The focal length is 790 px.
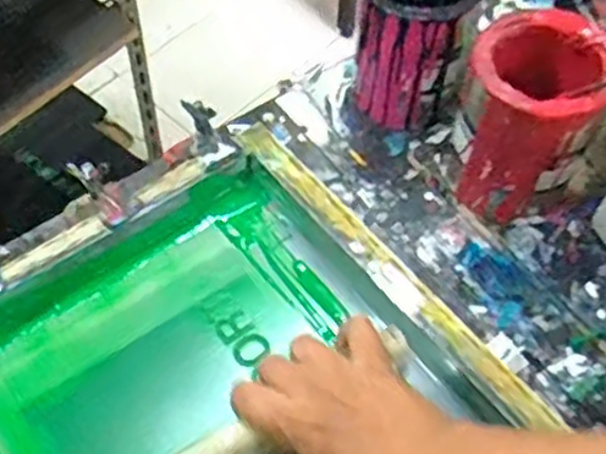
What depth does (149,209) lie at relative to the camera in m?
0.676

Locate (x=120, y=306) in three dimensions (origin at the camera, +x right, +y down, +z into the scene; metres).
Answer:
(-0.160, 0.069, 0.674)

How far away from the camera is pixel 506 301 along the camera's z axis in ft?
2.256

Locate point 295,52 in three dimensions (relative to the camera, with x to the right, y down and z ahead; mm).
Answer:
(-24, -460, 2127)

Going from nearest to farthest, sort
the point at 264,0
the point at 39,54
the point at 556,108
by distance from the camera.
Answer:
the point at 556,108 → the point at 39,54 → the point at 264,0

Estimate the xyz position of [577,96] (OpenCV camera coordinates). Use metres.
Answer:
(0.200, -0.095, 0.603)

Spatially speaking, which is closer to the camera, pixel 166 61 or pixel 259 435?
pixel 259 435

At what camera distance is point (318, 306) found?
665 mm

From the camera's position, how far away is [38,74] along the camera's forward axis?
135.6 cm

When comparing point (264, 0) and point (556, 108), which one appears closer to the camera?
point (556, 108)

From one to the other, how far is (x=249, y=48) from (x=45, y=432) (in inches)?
65.24

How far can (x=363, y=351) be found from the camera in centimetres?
49.7

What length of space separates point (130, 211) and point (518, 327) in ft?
1.136

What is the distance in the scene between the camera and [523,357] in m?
0.662

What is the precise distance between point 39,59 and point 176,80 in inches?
32.71

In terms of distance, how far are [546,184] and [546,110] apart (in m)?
0.118

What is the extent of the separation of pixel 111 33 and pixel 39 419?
952 mm

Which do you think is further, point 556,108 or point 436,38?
point 436,38

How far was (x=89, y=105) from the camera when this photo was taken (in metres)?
1.871

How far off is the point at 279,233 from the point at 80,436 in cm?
24.8

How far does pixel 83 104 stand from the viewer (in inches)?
72.29

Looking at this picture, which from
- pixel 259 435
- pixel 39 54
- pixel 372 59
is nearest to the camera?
pixel 259 435

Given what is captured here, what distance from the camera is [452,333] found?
599 millimetres
